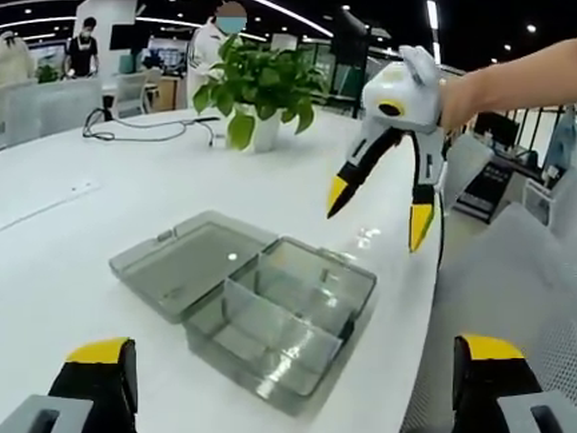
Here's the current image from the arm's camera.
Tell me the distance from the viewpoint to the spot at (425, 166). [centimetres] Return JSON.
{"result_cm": 26.0}
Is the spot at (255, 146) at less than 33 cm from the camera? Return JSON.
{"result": false}
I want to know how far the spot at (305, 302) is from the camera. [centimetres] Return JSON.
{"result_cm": 29.1}
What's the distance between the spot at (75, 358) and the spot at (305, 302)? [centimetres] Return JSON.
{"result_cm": 24.7}
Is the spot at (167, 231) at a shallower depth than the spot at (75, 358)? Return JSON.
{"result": false}
